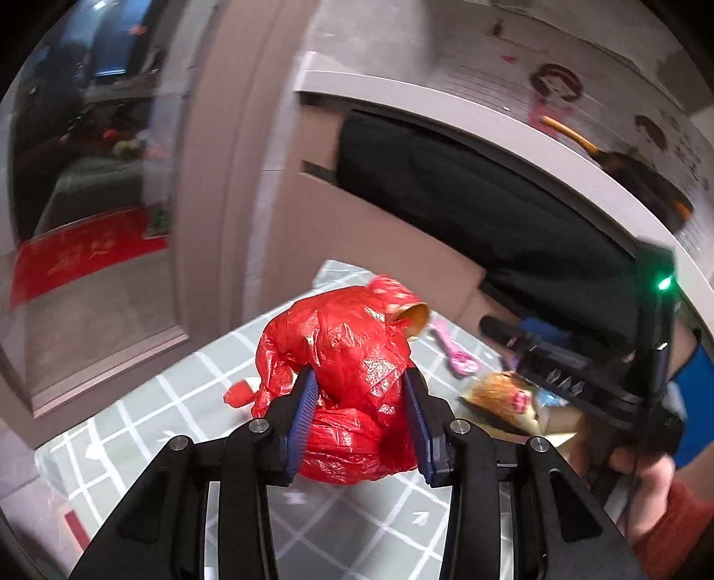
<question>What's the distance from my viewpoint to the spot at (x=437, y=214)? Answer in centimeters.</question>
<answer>41</answer>
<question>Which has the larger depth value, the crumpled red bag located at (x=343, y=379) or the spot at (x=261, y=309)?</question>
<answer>spot at (x=261, y=309)</answer>
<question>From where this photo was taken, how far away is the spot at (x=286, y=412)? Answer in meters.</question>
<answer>0.08</answer>
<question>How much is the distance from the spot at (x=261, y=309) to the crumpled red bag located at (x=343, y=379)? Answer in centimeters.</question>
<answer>75</answer>
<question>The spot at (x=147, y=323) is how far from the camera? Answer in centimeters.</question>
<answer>72</answer>
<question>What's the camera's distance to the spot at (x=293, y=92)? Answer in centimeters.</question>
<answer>45</answer>
